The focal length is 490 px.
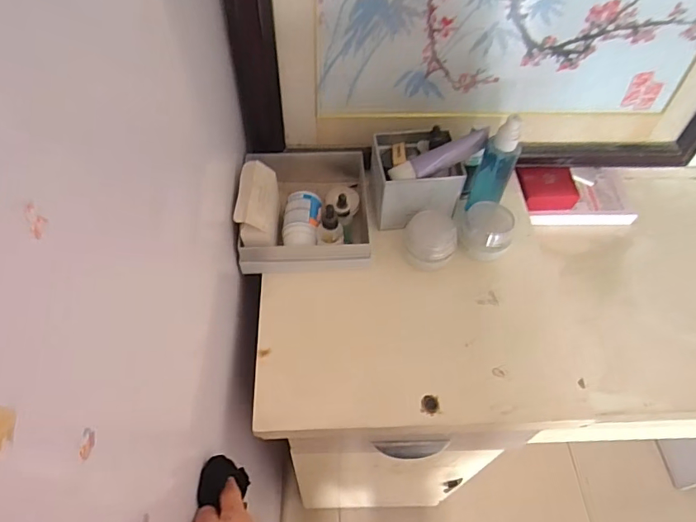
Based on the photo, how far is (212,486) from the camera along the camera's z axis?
443 mm

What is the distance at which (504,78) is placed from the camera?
62.8 centimetres

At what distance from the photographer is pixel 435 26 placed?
569 millimetres

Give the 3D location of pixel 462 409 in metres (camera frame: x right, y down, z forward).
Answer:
(0.127, 0.164, 0.540)

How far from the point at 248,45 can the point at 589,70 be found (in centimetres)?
42.8

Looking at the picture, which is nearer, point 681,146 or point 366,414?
point 366,414

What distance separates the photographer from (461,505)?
3.907 feet

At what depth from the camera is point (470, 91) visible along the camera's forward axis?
0.64m

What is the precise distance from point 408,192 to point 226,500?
399 mm

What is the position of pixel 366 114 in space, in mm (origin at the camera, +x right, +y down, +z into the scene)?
(26, -202, 670)

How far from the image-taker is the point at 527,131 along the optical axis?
0.69 metres

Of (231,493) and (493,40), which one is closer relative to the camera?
(231,493)

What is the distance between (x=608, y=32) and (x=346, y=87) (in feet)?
1.05

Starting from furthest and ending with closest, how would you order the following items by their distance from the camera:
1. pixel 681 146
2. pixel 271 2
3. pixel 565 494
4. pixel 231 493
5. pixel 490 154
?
pixel 565 494 → pixel 681 146 → pixel 490 154 → pixel 271 2 → pixel 231 493

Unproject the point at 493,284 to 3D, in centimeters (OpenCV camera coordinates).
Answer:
(18.9, 3.1, 63.5)

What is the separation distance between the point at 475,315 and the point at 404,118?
0.28 meters

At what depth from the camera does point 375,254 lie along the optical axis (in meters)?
0.67

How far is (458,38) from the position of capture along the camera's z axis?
58.1cm

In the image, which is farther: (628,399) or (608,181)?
(608,181)

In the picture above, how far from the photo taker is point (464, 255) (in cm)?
64.7

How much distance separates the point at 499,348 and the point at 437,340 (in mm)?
75

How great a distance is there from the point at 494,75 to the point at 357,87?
17.6 cm

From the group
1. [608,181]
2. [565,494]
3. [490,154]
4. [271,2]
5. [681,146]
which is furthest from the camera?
[565,494]
